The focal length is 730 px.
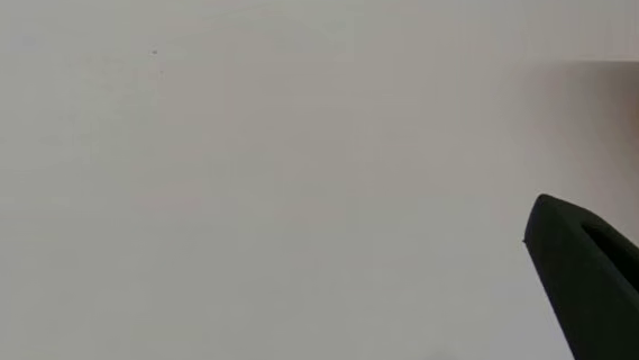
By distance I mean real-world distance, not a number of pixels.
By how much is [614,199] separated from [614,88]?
0.112 meters

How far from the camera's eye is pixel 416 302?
35.1 cm

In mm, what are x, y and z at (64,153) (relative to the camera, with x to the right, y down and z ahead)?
(-148, -16, 407)

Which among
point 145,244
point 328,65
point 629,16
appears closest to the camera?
point 145,244

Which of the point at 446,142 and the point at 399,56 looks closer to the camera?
the point at 446,142

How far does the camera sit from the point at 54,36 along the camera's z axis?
0.498 m

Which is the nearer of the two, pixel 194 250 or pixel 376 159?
pixel 194 250

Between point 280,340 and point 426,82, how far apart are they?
23.0cm

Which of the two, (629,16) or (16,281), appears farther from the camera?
(629,16)

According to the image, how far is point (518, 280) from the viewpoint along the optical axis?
0.368m

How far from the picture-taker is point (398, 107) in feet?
1.533

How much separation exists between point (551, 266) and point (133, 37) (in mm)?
430

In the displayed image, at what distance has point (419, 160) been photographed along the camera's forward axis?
16.96 inches

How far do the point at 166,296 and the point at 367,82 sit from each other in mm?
216

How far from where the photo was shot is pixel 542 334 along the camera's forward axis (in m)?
0.345

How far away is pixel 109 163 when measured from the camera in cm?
40.4

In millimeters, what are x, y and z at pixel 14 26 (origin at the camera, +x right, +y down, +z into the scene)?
(-219, -110, 504)

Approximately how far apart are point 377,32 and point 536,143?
5.68 inches

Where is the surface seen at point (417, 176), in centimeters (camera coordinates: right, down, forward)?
(5.3, -0.1, 42.0)

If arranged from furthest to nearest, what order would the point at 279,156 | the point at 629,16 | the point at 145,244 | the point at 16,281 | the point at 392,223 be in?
the point at 629,16 → the point at 279,156 → the point at 392,223 → the point at 145,244 → the point at 16,281

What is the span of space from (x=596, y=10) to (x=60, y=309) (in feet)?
1.480

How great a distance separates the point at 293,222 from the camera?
384 millimetres

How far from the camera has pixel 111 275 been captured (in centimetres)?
34.3
